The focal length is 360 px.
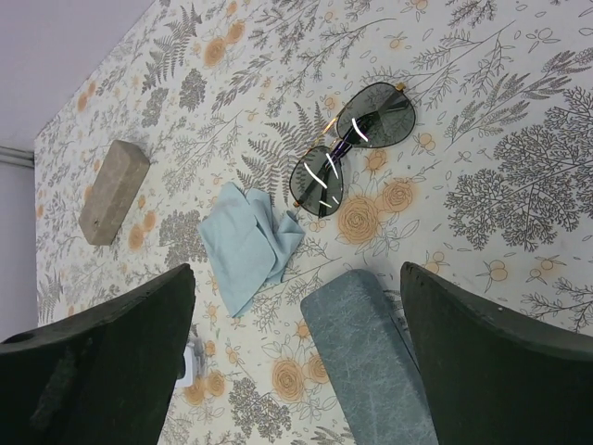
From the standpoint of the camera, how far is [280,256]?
14.11 inches

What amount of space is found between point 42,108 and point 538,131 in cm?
89.4

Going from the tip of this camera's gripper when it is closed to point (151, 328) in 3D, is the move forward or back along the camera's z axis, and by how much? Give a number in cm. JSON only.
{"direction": "back", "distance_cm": 4.4}

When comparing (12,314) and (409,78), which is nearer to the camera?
(409,78)

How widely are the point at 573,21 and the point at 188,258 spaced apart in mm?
436

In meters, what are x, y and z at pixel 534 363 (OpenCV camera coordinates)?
(0.042, 0.025, 0.064)

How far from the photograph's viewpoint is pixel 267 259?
1.215ft

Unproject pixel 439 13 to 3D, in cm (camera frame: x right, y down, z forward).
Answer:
(11.8, -18.0, 30.4)

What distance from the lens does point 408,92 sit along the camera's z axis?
314mm

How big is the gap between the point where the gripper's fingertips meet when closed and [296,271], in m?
0.216

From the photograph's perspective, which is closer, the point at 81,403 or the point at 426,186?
the point at 81,403

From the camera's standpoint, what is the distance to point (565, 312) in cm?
23.5

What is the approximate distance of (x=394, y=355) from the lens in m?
0.262

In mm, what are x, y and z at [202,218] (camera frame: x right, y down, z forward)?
(-123, -10, 457)

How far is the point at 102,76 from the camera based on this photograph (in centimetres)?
66.5

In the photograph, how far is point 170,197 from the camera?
50.2cm

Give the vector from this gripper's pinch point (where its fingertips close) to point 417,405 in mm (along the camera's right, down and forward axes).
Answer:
(83, 105, 100)

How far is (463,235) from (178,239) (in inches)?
13.87

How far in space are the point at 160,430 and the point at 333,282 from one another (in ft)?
0.657

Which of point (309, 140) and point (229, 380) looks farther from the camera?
point (229, 380)

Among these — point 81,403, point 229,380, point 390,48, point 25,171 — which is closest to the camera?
point 81,403

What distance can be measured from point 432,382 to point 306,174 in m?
0.275

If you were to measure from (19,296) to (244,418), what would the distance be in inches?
26.82

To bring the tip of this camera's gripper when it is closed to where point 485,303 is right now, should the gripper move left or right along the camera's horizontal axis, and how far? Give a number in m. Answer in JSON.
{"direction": "right", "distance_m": 0.052}

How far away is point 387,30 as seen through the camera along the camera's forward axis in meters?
0.331

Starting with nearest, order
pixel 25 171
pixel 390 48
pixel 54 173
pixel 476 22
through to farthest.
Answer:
pixel 476 22
pixel 390 48
pixel 54 173
pixel 25 171

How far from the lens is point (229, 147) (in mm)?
440
